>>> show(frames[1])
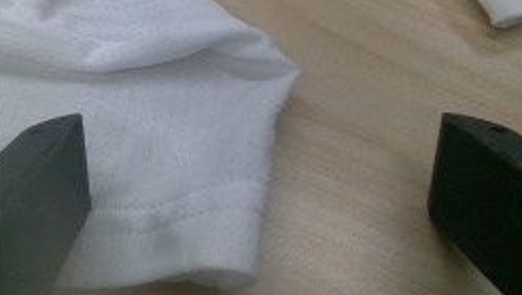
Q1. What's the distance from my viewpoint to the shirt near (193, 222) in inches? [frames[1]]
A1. around 3.4 inches

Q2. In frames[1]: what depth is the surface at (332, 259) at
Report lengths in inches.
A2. around 4.1 inches

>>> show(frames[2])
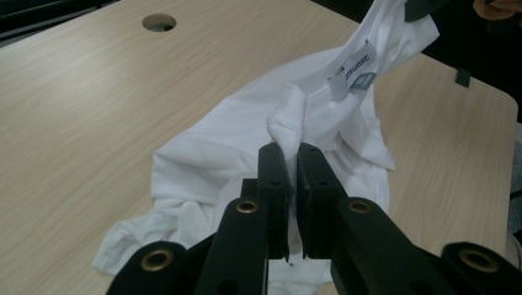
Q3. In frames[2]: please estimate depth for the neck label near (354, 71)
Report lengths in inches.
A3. around 6.8 inches

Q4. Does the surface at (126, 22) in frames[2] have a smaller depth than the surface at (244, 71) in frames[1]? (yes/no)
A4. no

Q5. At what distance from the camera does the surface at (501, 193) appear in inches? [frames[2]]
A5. around 12.2 inches

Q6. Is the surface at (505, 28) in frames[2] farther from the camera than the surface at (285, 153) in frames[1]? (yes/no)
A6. yes

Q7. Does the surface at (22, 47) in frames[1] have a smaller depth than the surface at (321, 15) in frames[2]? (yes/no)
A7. yes

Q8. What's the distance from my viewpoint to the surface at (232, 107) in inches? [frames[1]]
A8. around 4.4 inches

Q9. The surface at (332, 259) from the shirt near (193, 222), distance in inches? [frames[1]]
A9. around 1.3 inches

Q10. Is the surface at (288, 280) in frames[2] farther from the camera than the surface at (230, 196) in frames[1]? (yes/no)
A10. yes

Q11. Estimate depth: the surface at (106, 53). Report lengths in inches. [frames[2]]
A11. around 13.6 inches

